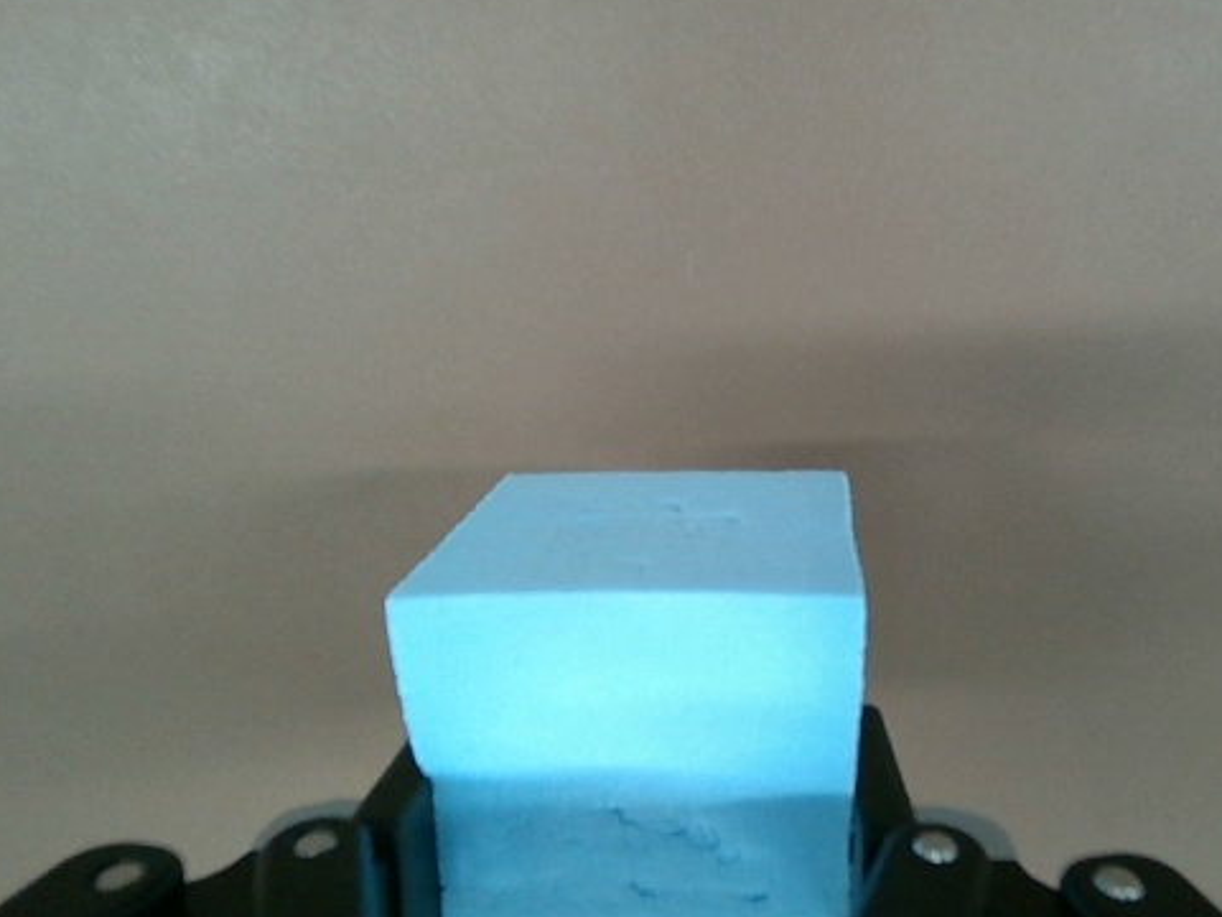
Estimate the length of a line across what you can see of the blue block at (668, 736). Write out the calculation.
True span ~ 5.9 cm
Opposite edges: (411, 736), (856, 736)
Span in the image = 856 - 411 = 445 px
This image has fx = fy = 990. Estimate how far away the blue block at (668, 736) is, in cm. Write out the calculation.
Depth = focal length * true span / span in the image = 990 * 5.9 / 445 = 13.1 cm
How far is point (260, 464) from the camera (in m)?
0.264
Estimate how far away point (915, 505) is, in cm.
27.7
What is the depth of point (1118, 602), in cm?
28.7
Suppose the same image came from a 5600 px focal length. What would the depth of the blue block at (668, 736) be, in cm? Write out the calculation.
Depth = focal length * true span / span in the image = 5600 * 5.9 / 445 = 74.2 cm
